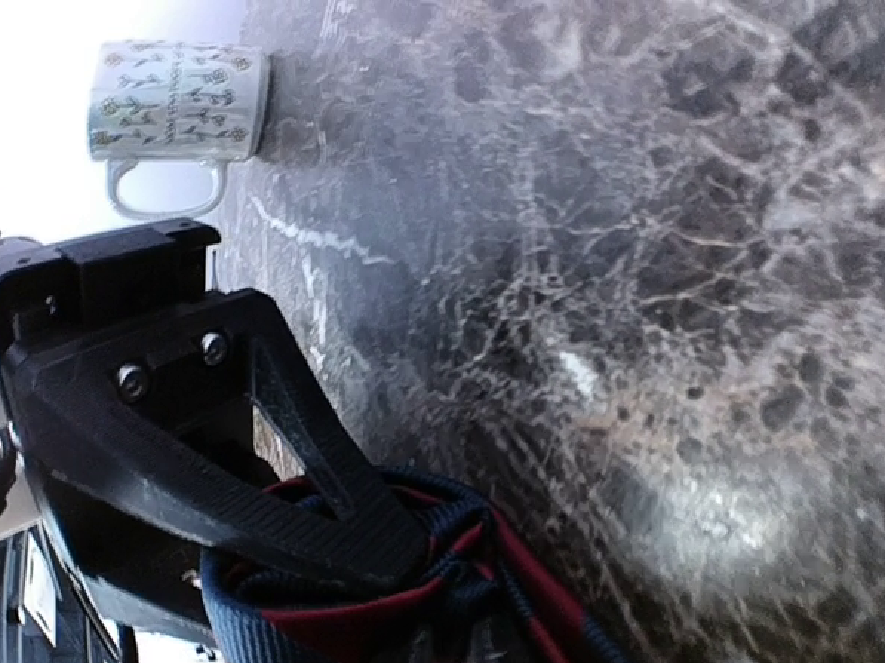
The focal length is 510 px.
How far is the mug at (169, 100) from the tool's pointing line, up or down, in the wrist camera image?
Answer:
12.1 cm up.
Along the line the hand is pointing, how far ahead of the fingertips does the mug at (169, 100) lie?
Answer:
Approx. 23.4 cm.
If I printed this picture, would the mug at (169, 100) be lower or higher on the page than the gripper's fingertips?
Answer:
Higher.
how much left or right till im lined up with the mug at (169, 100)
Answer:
17.4 cm to the left.
